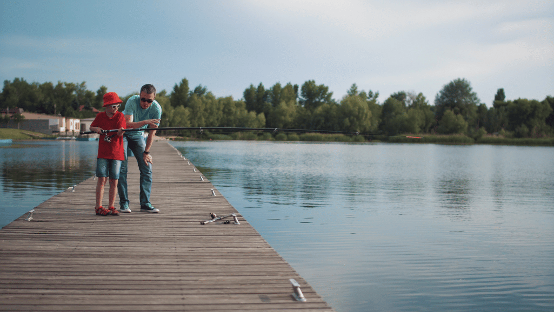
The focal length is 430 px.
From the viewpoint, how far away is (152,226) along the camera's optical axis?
208 inches

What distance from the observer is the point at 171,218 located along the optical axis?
5910mm

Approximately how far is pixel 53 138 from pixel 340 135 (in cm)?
4170

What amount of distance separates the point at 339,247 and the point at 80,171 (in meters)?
14.4

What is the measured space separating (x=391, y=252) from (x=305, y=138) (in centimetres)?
6257

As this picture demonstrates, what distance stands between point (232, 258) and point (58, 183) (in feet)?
41.0

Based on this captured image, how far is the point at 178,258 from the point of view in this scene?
397cm

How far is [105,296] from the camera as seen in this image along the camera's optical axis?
9.70ft

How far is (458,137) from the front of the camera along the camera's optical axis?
199ft

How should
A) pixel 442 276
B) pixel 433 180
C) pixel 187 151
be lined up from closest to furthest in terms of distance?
pixel 442 276, pixel 433 180, pixel 187 151

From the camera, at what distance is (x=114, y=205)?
6.60m

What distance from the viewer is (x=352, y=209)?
10.9 meters

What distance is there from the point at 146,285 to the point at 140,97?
9.52ft

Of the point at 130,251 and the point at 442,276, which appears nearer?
the point at 130,251

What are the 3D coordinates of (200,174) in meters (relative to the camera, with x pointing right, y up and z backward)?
(-2.26, -0.55, -12.66)

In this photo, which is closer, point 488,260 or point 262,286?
point 262,286

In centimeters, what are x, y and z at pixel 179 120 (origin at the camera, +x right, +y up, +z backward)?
(-1733, 627, -7612)

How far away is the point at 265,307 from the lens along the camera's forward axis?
2.88 meters

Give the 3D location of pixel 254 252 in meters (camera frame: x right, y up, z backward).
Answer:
(-0.22, -0.96, -4.25)

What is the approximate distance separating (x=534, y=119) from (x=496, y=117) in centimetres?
578

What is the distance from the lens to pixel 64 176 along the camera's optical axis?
53.9ft

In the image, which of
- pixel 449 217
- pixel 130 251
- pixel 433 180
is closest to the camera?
pixel 130 251

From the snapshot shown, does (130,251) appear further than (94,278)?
Yes
